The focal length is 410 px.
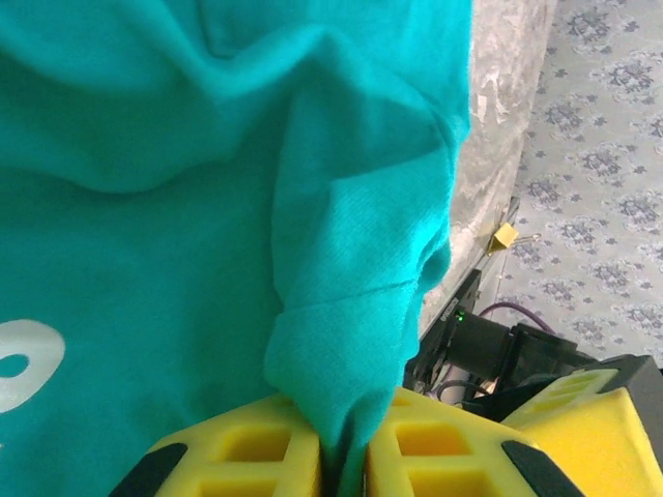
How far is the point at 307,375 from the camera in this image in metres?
0.065

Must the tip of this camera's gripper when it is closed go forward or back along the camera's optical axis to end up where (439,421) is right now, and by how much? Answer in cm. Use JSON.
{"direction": "back", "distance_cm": 2.3}

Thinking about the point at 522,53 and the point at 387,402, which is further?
the point at 522,53

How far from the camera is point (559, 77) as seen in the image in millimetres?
559

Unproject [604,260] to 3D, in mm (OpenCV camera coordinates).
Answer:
(416, 17, 625)

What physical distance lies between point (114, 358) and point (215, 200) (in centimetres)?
4.7

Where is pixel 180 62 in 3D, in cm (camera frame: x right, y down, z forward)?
(-2.7, -3.2, 7.0)

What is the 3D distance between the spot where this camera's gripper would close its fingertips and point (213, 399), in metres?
0.041

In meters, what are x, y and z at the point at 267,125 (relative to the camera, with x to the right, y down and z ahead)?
(-0.016, -0.028, 0.092)

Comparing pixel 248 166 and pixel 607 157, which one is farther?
pixel 607 157

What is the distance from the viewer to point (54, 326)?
0.091 m

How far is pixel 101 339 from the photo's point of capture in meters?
0.097

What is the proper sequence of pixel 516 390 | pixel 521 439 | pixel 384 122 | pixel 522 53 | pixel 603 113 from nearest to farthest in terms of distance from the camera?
pixel 521 439
pixel 384 122
pixel 516 390
pixel 522 53
pixel 603 113

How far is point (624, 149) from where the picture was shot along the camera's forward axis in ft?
1.808

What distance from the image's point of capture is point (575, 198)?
61.2cm

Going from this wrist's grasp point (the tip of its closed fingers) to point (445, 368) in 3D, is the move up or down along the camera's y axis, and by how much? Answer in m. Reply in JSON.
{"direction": "down", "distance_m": 0.106}

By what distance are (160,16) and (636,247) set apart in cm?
70.7

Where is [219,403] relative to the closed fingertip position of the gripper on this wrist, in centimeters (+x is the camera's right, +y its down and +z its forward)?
(-3.4, 0.8, 2.0)

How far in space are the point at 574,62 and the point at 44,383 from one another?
2.156 feet

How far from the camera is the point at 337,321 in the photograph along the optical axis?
0.065 m

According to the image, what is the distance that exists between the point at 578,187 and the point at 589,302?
7.79 inches

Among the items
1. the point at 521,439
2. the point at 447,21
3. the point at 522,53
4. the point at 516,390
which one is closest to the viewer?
the point at 521,439

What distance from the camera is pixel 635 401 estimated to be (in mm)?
91

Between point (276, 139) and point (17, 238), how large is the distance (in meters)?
0.056

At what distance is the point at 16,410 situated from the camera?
0.095m

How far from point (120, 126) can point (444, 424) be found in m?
0.080

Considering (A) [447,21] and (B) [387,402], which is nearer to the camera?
(B) [387,402]
